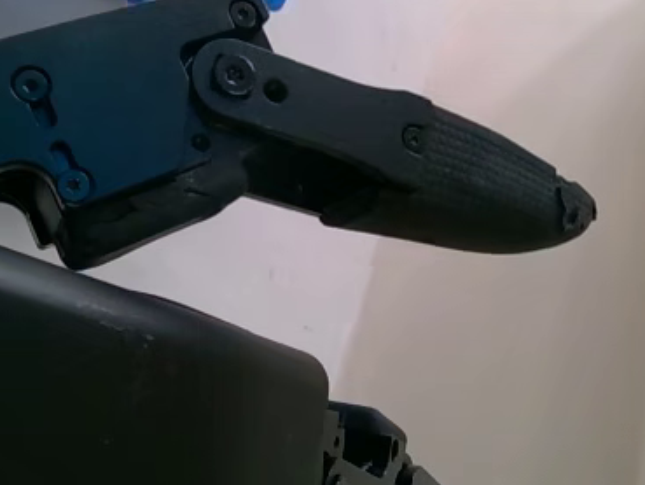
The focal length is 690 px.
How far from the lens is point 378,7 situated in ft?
1.681

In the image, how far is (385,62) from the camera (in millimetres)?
542

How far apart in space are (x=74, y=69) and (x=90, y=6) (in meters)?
0.204

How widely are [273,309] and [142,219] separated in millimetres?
381

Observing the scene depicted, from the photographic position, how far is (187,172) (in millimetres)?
85

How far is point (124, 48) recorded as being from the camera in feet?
0.268

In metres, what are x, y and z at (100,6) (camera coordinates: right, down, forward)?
(-0.089, -0.095, 0.264)

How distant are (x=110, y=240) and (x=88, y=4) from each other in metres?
0.210

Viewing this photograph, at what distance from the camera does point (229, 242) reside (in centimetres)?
39.7

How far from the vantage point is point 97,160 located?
7.8 cm

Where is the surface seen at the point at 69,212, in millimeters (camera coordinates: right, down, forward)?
(-29, -3, 78)

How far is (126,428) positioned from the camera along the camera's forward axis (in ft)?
0.219

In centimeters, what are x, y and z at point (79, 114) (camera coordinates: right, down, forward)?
(-2.8, -1.5, 7.8)

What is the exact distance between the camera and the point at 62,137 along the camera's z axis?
0.077 m

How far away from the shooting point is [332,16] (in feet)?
1.469
